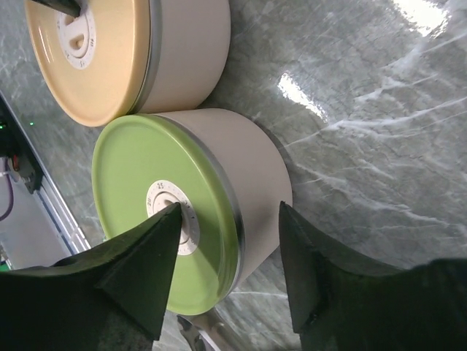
the green round lid lateral offset from jaws: Left: 4.6 centimeters.
fingers to the green round lid forward along the gripper's pointing direction: 2.3 centimeters.
